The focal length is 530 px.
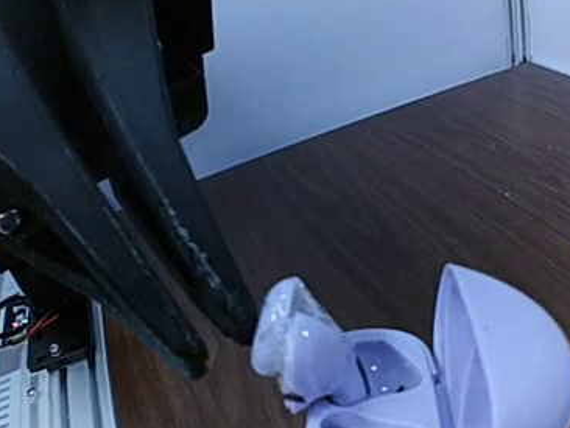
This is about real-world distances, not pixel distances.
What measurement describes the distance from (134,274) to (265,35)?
647mm

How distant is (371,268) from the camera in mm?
460

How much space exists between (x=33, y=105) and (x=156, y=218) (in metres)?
0.028

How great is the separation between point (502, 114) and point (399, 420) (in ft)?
2.139

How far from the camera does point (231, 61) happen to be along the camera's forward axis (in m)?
0.679

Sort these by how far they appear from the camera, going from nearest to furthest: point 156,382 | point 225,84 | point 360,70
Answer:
1. point 156,382
2. point 225,84
3. point 360,70

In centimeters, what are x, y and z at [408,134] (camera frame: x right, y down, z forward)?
(15.7, -10.1, 65.3)

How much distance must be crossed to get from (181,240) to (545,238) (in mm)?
427

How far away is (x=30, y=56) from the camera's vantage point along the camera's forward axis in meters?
0.098

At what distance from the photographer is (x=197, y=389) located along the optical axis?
1.284ft

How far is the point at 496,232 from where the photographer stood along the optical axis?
1.495 feet

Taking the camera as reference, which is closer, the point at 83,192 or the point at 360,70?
the point at 83,192

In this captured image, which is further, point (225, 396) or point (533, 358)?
point (225, 396)

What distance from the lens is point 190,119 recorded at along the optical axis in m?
0.154

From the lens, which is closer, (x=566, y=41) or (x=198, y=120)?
(x=198, y=120)

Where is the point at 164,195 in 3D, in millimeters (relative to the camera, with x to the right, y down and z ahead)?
(-20, -3, 84)

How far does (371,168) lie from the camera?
1.982 ft

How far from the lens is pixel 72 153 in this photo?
8.1cm

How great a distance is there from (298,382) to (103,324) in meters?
0.449

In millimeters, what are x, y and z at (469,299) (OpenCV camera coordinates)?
(29, 14, 79)

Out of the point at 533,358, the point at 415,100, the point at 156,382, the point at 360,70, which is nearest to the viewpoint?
the point at 533,358

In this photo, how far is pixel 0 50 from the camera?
8.1cm

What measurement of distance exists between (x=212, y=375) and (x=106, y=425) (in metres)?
0.094
